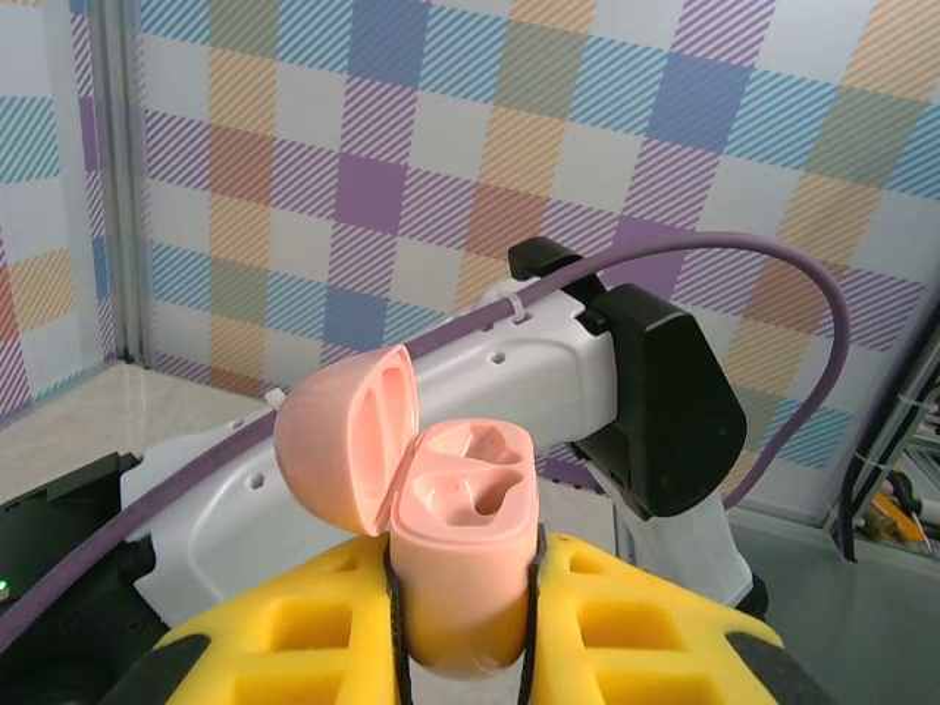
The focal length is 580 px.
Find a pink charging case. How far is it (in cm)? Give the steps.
Pixel: (456, 488)
Opposite edges: (337, 363), (525, 620)
Apparent size = sqrt((525 - 337)^2 + (620 - 363)^2) = 318 px
Real size ≈ 4.5 cm
Depth = focal length * real size / apparent size = 580 * 4.5 / 318 = 8.2 cm
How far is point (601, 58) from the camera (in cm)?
62.1
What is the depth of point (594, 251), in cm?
70.6
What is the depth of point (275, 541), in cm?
19.0
